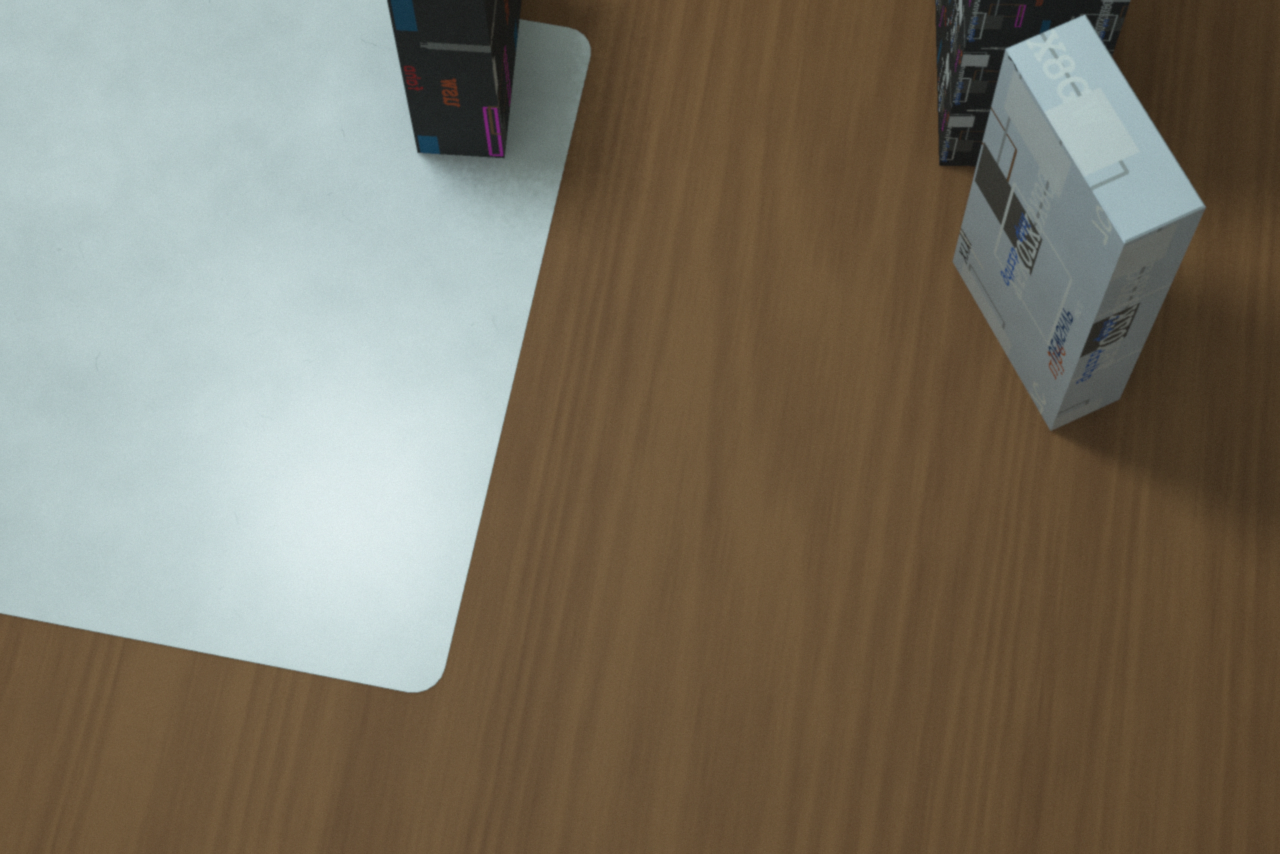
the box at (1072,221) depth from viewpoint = 94.4 cm
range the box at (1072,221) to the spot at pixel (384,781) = 36.2 cm
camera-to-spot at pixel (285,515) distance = 106.7 cm
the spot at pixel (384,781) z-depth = 102.4 cm
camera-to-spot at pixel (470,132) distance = 110.8 cm
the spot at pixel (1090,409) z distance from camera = 107.6 cm
